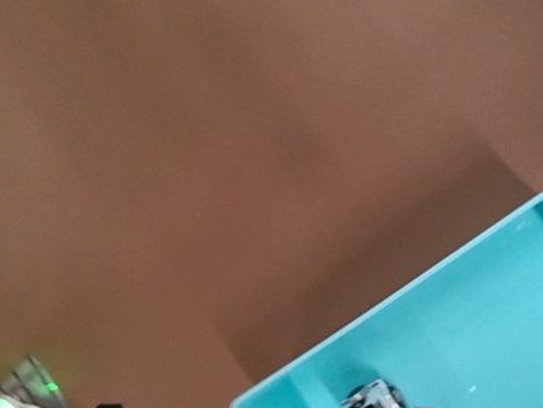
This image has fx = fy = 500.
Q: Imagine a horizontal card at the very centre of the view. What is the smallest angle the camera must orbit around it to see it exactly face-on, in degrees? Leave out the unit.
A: 24
